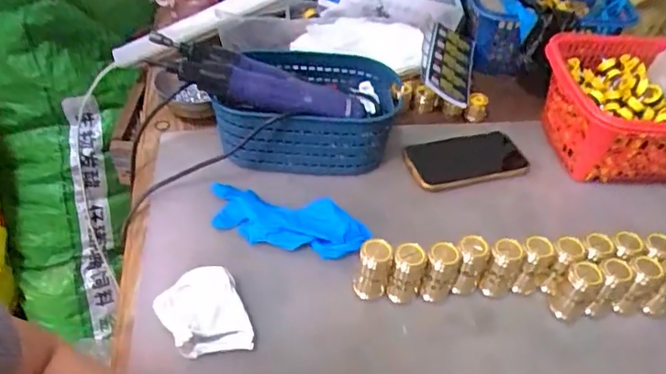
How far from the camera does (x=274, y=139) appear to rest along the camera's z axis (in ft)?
2.049

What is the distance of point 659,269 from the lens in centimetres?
53.1

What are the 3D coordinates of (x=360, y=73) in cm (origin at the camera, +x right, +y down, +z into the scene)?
(3.5, -14.5, 70.2)

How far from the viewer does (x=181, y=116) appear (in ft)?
2.360

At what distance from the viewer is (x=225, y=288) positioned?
50.1 cm

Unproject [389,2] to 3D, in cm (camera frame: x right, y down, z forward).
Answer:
(8.3, -27.1, 80.5)

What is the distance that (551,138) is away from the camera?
72.5 centimetres

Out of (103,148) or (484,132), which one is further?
(103,148)

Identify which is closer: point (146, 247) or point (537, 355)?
point (537, 355)

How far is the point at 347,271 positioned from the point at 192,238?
0.168 m

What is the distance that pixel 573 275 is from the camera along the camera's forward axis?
1.710 ft

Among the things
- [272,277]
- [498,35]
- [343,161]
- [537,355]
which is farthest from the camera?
[498,35]

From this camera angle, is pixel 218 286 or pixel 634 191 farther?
pixel 634 191

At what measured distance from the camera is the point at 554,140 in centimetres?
71.9

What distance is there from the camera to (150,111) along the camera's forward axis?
2.408 feet

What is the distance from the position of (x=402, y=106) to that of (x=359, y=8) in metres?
0.174

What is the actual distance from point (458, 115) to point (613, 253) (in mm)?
295

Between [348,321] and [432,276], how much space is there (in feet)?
0.302

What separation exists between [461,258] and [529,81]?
44.6 centimetres

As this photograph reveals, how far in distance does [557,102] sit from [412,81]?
18.7cm

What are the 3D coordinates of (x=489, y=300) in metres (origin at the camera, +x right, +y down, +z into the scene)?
(0.159, 0.115, 0.557)

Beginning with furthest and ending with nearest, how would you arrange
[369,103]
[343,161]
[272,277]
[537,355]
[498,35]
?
[498,35] → [369,103] → [343,161] → [272,277] → [537,355]

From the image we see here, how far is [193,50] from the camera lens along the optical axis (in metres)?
0.638
